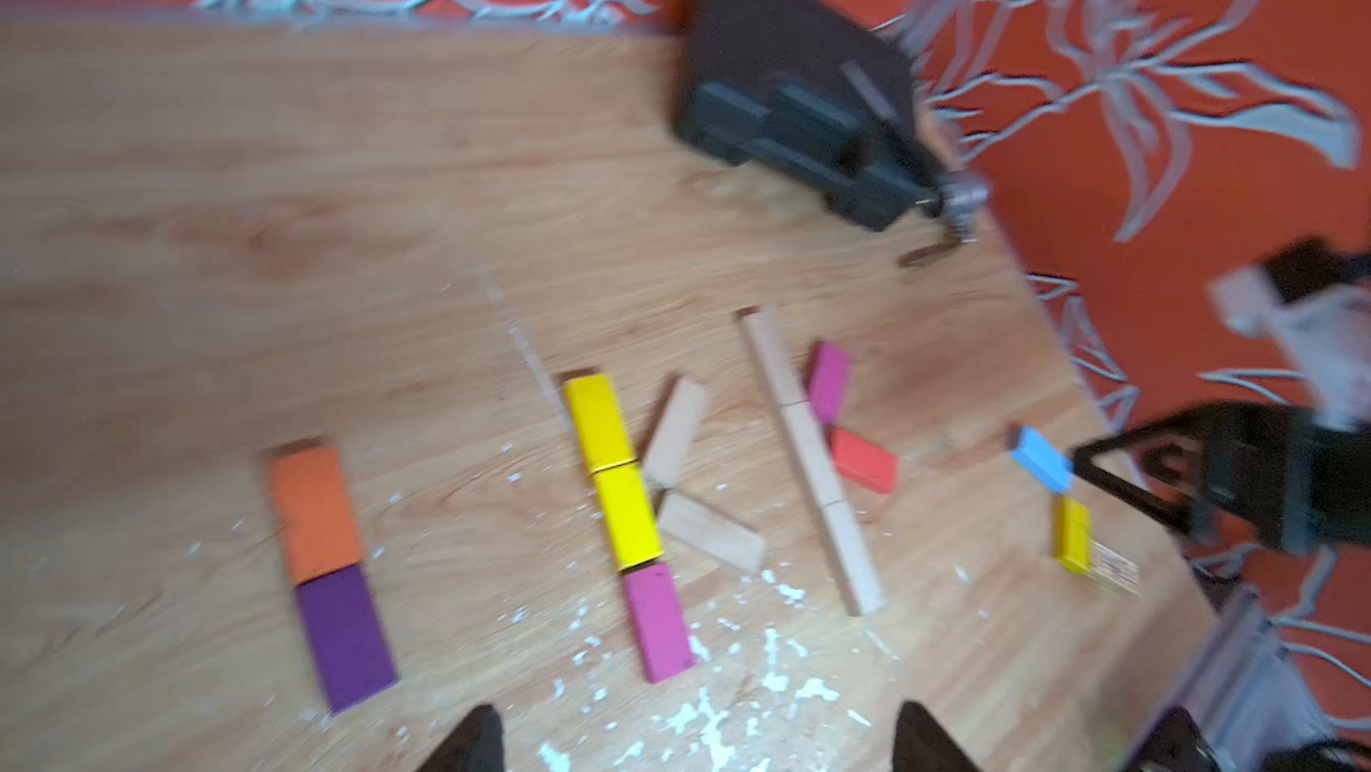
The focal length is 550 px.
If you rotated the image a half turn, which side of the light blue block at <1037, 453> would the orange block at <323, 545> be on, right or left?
right
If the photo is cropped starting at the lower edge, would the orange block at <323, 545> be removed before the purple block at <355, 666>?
no
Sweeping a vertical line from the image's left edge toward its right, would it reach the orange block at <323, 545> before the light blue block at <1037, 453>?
yes
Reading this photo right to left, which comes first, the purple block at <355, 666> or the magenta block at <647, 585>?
the magenta block
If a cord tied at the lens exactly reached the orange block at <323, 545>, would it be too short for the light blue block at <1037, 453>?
yes
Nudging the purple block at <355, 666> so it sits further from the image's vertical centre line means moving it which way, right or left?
left
